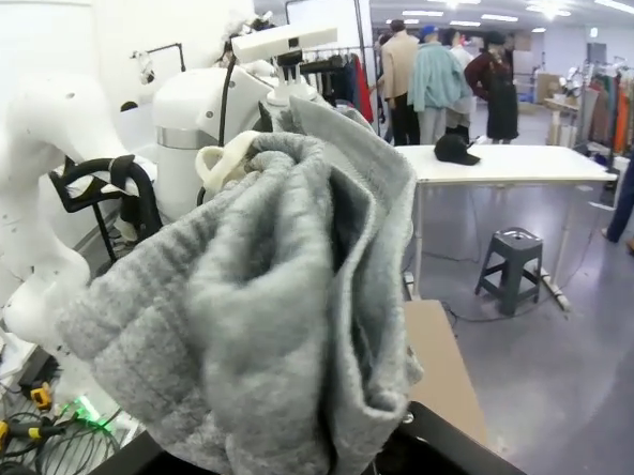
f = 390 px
range offset pixel [590, 202] behind pixel [416, 272] = 1.14 m
spatial distance pixel [590, 202] to pixel [582, 178] = 2.31 m
3D distance between pixel [416, 272] and pixel [478, 266] = 0.68 m
range delta pixel [489, 61] minus pixel [582, 178] = 1.67 m
distance from camera to pixel [478, 266] = 2.56 m
pixel [447, 248] distance from viewpoint = 2.83 m
pixel [245, 11] range from camera = 3.42 m
